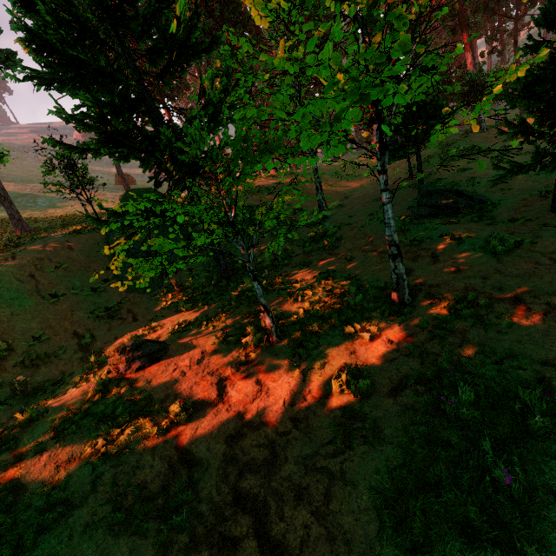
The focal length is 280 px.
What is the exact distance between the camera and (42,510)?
14.1 feet

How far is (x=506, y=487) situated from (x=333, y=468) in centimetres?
201

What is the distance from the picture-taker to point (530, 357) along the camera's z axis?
14.8 ft

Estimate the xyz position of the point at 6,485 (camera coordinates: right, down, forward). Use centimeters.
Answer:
(-462, 353, 473)

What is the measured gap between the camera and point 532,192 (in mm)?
11484

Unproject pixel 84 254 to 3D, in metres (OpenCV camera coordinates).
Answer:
(-9.64, -1.19, 13.87)

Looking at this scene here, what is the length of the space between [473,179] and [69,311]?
72.2 ft

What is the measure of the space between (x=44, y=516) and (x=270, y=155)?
648 cm

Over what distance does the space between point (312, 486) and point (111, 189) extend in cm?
5771

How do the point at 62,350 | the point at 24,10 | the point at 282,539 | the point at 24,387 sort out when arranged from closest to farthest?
the point at 282,539, the point at 24,10, the point at 24,387, the point at 62,350

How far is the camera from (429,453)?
3.75 metres

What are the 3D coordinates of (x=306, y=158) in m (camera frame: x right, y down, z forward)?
(0.46, -1.95, 4.53)

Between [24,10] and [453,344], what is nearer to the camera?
[453,344]

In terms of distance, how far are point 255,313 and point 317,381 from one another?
3.56 metres

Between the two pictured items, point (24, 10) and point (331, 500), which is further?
point (24, 10)

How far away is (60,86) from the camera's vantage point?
8.51 m

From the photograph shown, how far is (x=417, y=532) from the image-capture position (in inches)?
119

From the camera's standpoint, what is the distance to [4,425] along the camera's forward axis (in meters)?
7.69

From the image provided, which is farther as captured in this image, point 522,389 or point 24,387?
point 24,387

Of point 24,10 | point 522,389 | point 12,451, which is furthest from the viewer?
point 24,10

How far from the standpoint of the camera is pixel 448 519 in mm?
3055

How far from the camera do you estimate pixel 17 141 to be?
79.0 metres

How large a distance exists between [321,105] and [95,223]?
9445 millimetres
